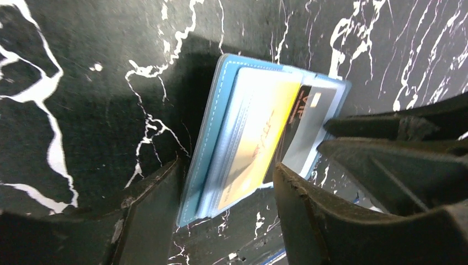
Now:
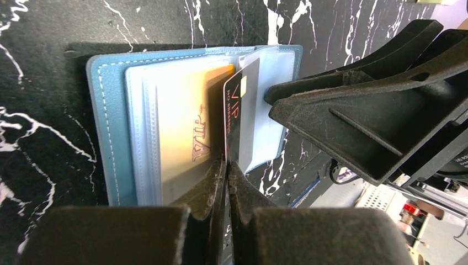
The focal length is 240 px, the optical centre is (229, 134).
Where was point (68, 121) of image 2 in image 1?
[181, 127]
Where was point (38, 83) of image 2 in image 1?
[172, 101]
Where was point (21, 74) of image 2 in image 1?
[165, 95]
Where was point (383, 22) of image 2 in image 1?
[446, 55]
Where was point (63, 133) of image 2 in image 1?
[177, 135]
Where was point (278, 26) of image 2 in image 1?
[340, 62]
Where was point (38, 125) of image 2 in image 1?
[165, 128]
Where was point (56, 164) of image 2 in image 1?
[167, 155]
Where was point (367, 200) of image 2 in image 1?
hidden
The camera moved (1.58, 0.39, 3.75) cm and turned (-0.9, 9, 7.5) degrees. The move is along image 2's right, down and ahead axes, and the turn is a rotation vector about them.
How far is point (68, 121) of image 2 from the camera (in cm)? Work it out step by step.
Same point in image 1: (181, 127)
Lens distortion: small
Without the rotation = (181, 127) rotated by (0.9, -9, -7.5) degrees = (139, 132)
Parallax in x = 139 - 68 = 71 px
Pixels from centre = 139 - 229 = -90 px
Depth = (focal length · move right - pixels from centre · move ahead) / parallax = (240 · 1.58 - (-90) · 3.75) / 71 = (379.2 - (-337.5)) / 71 = 716.7 / 71 = 10.1 cm
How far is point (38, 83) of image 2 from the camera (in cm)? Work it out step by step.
Same point in image 1: (172, 101)
Lens distortion: small
Without the rotation = (172, 101) rotated by (0.9, -9, -7.5) degrees = (126, 106)
Parallax in x = 126 - 38 = 88 px
Pixels from centre = 126 - 229 = -103 px
Depth = (focal length · move right - pixels from centre · move ahead) / parallax = (240 · 1.58 - (-103) · 3.75) / 88 = (379.2 - (-386.25)) / 88 = 765.45 / 88 = 8.7 cm
